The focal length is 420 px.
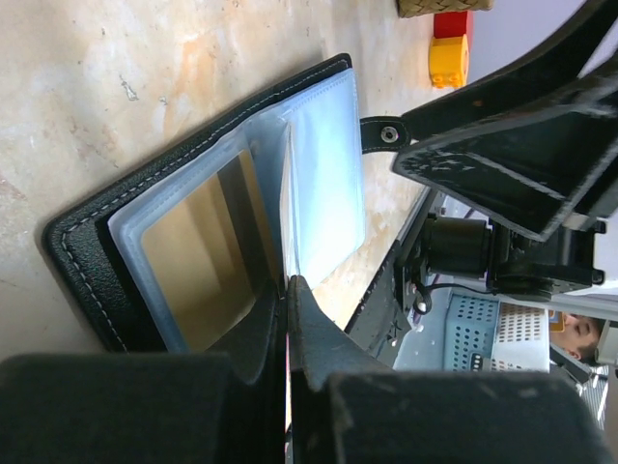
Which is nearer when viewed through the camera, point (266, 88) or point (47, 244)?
point (47, 244)

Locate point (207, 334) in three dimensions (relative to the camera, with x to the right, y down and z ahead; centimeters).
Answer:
(-3.4, 3.4, 13.6)

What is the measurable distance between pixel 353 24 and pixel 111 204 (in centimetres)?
19.0

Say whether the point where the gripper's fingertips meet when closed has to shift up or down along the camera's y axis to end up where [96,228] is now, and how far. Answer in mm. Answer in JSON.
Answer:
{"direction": "up", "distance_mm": 20}

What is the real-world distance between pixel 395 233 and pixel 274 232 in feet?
0.778

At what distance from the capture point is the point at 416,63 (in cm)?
38.1

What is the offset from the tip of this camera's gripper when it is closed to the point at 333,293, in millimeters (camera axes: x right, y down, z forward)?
(23, 18, 107)

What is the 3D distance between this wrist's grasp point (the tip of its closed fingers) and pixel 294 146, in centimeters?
5.4

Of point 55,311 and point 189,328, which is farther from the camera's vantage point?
point 189,328

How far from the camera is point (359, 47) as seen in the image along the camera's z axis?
0.809ft

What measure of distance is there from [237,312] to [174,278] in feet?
0.126

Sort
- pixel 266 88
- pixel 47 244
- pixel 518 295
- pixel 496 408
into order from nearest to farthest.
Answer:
pixel 496 408 → pixel 47 244 → pixel 266 88 → pixel 518 295

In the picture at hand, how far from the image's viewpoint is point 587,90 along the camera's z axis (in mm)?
170

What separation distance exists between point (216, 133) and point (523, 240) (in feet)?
1.139

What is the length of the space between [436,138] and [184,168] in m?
0.130

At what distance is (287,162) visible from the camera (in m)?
0.158

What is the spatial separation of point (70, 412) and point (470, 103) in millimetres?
249

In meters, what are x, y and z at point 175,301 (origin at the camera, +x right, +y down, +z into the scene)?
(-0.039, 0.020, 0.120)

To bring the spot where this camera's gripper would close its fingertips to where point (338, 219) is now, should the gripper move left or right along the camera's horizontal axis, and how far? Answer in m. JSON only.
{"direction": "right", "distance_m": 0.022}

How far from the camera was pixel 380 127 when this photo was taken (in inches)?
9.67

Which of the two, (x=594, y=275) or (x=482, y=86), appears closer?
(x=482, y=86)

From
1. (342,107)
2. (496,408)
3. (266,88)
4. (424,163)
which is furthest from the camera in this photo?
(424,163)

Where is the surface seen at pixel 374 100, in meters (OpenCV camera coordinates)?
(0.043, -0.089, 0.284)

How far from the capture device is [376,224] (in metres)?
0.322

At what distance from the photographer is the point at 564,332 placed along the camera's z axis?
31.78 inches

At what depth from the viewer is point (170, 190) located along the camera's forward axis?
4.44 inches

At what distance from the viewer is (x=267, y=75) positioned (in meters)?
0.161
